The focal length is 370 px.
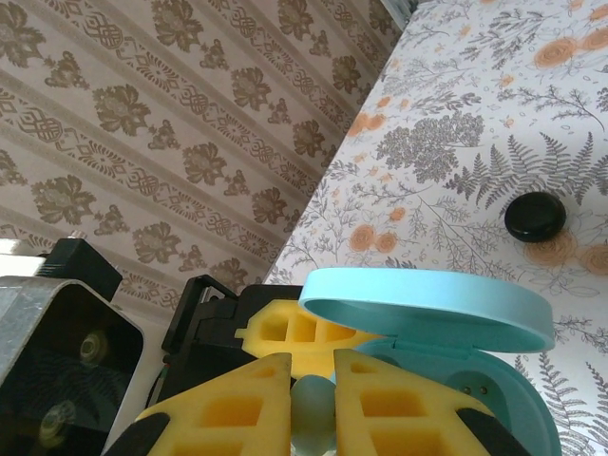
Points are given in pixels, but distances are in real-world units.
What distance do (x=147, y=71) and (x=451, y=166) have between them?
42.0 centimetres

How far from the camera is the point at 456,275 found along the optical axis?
0.070 m

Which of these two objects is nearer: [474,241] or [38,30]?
[474,241]

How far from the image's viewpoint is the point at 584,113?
0.362 meters

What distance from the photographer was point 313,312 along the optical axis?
0.103 metres

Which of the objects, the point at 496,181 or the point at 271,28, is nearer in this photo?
the point at 496,181

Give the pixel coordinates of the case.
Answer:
[432, 309]

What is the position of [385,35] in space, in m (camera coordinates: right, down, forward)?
(0.153, -0.373, 0.716)

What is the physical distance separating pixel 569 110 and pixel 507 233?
143mm

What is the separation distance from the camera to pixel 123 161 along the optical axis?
0.511 m

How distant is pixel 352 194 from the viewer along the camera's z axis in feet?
1.787

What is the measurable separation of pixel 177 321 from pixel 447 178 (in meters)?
0.377

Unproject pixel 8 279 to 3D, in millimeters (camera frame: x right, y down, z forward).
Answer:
(-73, 13, 90)

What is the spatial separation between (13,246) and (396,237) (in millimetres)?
394

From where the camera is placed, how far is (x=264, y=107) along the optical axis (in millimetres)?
610

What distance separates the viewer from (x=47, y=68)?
0.441m

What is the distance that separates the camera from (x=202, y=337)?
137 mm

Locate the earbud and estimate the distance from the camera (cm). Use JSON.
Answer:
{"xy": [312, 423], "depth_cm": 8.0}

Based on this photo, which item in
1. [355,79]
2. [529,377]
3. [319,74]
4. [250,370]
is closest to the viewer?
[250,370]
